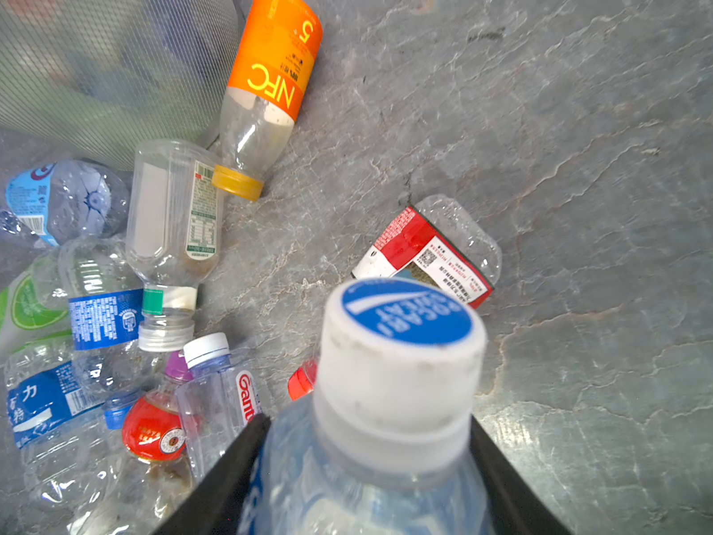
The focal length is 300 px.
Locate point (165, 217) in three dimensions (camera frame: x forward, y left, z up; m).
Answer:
(0.240, 0.152, 0.037)

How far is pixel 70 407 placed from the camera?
0.264m

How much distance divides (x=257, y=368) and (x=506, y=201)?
0.795 feet

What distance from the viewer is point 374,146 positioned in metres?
0.255

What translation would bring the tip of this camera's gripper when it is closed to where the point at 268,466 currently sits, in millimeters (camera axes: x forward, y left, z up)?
(-27, 20, 6)

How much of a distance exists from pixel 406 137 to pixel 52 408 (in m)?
0.366

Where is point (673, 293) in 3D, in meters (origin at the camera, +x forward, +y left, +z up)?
(0.192, -0.205, -0.016)

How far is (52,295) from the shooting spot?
0.890 ft

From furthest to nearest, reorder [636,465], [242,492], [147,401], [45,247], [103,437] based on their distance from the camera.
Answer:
1. [45,247]
2. [103,437]
3. [147,401]
4. [636,465]
5. [242,492]

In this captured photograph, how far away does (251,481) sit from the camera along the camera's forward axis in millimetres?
84

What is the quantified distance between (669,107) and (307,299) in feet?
0.964

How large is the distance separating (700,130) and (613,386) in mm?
170

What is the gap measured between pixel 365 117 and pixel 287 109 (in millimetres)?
67

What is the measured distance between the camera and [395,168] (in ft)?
0.817

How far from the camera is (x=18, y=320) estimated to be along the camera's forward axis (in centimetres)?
27.6

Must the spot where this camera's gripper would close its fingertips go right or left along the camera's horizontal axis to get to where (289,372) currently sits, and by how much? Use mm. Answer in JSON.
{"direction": "left", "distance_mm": 57}

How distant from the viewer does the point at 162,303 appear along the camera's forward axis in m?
0.249

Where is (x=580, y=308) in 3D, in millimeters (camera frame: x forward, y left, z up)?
(206, -154, -26)

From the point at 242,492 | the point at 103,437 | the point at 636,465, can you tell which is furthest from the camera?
the point at 103,437

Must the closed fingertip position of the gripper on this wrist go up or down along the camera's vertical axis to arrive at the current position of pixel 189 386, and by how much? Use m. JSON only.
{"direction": "down", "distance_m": 0.036}

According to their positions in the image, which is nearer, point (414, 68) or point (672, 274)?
point (672, 274)

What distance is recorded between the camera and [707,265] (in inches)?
7.43

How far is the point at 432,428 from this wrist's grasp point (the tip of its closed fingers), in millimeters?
44

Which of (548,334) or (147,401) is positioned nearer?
(548,334)

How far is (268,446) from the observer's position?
3.01 inches

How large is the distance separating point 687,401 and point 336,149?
0.972 feet

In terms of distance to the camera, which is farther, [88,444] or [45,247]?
[45,247]
